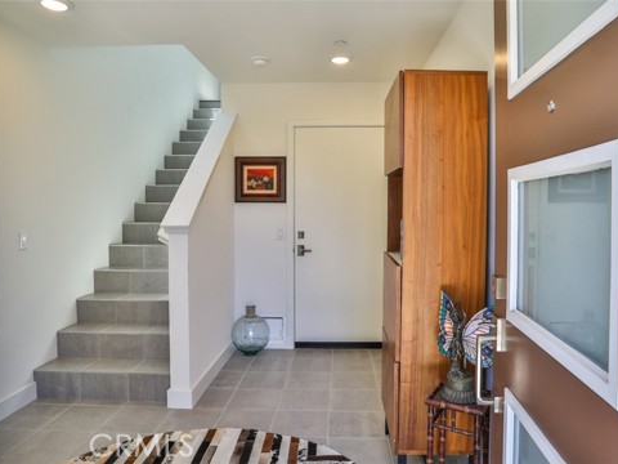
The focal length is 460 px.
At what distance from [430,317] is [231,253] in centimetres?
241

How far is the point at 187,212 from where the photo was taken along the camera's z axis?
118 inches

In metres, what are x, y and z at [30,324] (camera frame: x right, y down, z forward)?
(-1.84, 0.61, 3.10)

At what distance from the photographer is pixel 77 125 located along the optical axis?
359 cm

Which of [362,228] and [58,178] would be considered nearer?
[58,178]

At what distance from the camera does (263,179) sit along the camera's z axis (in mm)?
4191

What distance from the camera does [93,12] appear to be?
8.67 feet

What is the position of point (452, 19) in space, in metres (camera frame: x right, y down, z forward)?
(0.84, -1.23, 2.66)

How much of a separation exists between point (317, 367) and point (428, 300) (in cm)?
193

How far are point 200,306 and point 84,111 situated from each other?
1829 millimetres

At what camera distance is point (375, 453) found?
241 cm

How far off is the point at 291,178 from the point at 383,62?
1277 millimetres

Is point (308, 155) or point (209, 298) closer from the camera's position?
point (209, 298)

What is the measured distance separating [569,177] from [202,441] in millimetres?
2033

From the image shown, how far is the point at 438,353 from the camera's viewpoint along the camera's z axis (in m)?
2.06

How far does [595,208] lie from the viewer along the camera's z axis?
2.45 feet

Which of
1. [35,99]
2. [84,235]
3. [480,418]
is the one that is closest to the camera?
[480,418]

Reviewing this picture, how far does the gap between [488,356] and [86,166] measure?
3.43 meters

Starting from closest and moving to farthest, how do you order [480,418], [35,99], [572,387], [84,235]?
[572,387]
[480,418]
[35,99]
[84,235]

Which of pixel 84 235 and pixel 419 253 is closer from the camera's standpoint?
pixel 419 253

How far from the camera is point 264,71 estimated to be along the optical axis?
12.4ft

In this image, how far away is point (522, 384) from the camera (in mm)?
988

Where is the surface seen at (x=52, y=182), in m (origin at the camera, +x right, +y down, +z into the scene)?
(-1.80, -0.35, 3.29)
